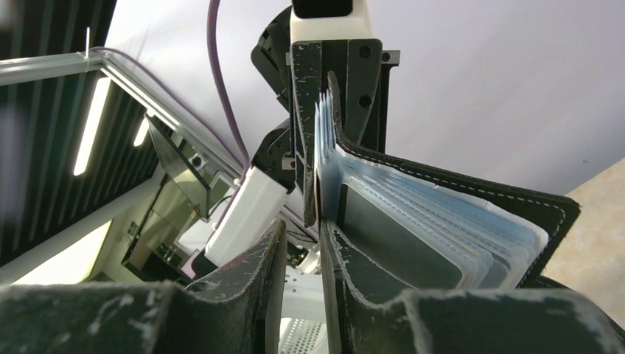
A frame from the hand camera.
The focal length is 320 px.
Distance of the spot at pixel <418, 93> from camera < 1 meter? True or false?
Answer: True.
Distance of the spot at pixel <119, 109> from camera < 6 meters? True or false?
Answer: True.
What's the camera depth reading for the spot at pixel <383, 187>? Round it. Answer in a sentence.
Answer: It's 0.13 meters away.
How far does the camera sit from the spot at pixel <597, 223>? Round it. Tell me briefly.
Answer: 0.44 meters or so.
